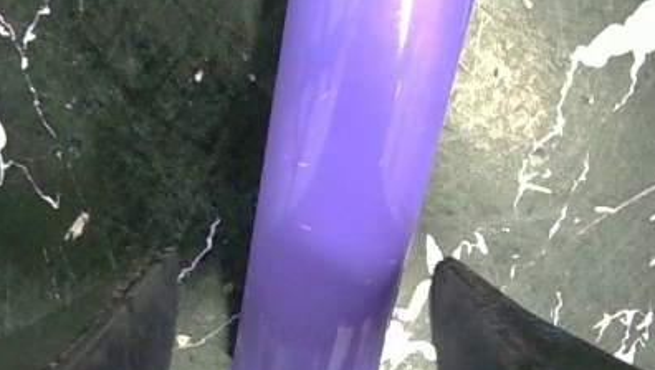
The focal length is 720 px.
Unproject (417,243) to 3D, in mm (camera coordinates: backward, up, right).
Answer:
(-171, -14, 21)

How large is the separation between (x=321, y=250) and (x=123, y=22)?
6.5 cm

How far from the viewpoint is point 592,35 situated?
6.32 inches

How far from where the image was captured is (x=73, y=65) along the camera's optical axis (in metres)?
0.151

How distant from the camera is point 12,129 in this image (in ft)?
0.502

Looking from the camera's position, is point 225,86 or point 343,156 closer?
point 343,156

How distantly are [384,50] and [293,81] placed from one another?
0.057 ft

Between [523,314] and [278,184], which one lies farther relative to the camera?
[278,184]

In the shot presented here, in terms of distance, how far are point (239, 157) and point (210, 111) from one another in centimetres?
1.2

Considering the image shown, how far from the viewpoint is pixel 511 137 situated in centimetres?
16.5

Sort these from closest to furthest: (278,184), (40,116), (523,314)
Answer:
(523,314) < (278,184) < (40,116)

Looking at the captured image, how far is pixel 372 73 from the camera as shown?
12.0 centimetres

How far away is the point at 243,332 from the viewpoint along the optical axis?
5.76 inches

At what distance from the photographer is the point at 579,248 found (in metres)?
0.175

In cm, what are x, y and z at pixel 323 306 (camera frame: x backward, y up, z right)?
(-13.5, -2.3, -0.1)

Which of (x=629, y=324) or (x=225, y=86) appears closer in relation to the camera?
(x=225, y=86)

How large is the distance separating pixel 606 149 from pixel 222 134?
8.9 centimetres

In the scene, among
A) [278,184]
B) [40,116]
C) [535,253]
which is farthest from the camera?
[535,253]

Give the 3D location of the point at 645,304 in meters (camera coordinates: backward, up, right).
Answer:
(-0.182, -0.030, 0.080)

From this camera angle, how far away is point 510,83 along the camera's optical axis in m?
0.162

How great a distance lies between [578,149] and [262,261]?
0.264 feet

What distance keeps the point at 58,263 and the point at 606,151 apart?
0.426 ft

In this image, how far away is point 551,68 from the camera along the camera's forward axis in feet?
0.530
